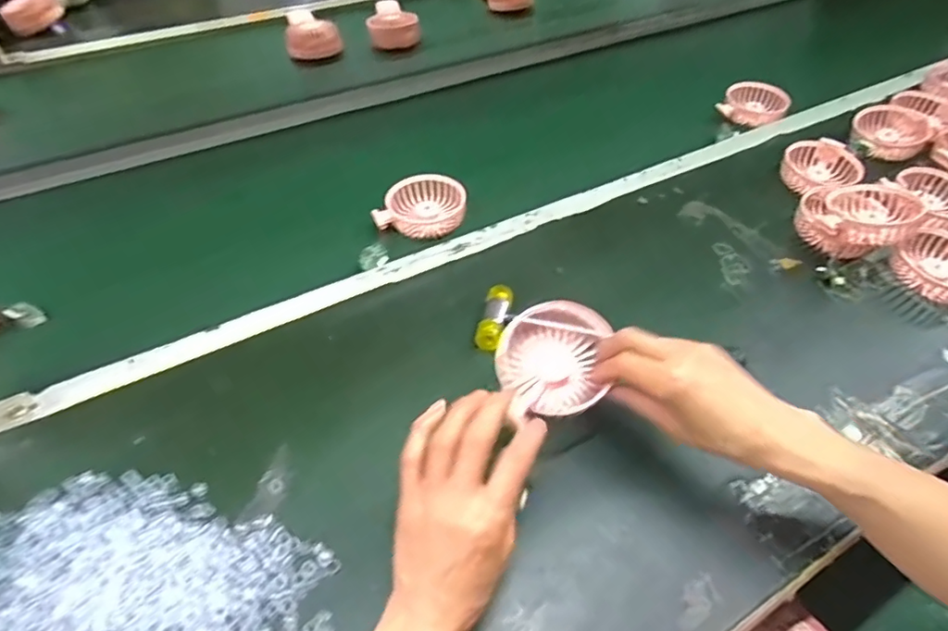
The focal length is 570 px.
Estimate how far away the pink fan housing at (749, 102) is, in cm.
87.9
